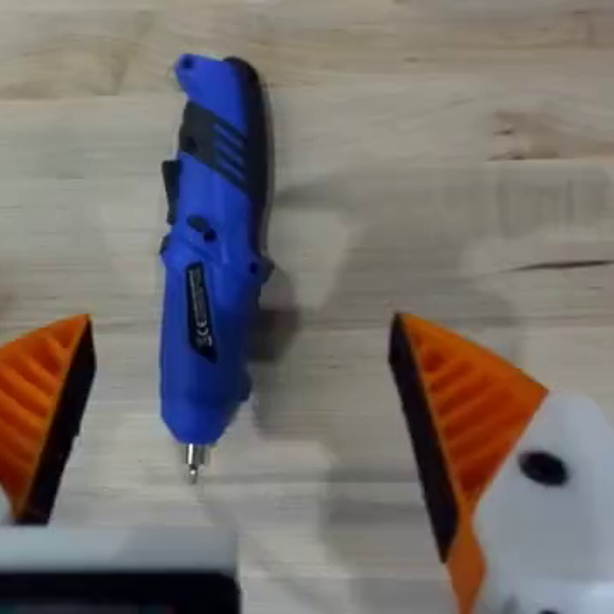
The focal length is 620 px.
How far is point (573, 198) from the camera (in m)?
0.34
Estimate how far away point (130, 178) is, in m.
0.36
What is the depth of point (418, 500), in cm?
35.8
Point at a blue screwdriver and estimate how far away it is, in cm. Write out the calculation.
Position in the image: (217, 265)
Opposite edges: (216, 60), (216, 440)
Span in the image = 440 − 60 = 380 px
Real span ≈ 19.6 cm
Distance = focal length × real span / span in the image = 620 × 19.6 / 380 = 32.0 cm
